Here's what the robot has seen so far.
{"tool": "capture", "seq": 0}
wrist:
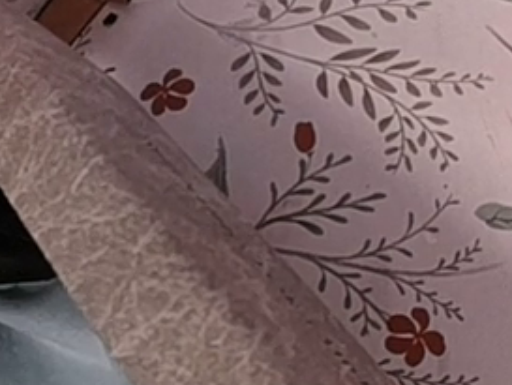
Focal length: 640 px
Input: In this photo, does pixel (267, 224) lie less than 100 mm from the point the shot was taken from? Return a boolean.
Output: false
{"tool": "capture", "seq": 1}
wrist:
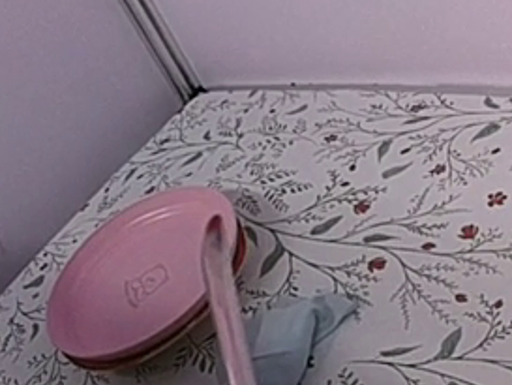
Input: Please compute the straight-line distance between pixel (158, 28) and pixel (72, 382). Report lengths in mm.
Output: 544 mm
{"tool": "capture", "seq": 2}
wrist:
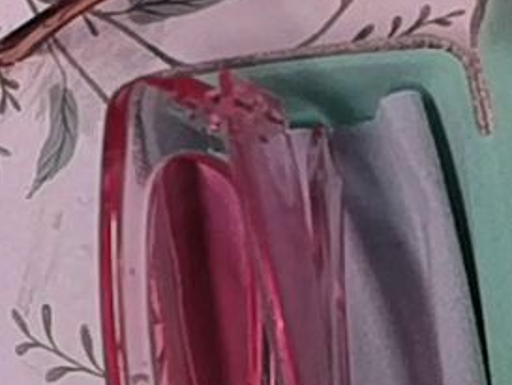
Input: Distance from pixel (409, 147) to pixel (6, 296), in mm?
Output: 95 mm
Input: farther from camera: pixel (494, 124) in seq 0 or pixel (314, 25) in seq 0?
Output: pixel (314, 25) in seq 0
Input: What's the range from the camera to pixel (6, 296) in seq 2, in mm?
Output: 140 mm
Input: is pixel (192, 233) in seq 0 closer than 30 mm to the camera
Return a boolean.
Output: false
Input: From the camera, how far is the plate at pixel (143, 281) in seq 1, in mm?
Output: 568 mm
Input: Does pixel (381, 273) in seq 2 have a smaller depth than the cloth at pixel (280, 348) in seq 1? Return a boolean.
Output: true
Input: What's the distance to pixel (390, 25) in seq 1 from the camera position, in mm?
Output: 652 mm
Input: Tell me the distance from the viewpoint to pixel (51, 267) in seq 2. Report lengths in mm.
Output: 139 mm
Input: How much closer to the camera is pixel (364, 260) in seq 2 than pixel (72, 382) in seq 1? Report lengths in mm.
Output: 413 mm
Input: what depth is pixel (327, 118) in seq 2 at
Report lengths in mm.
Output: 125 mm
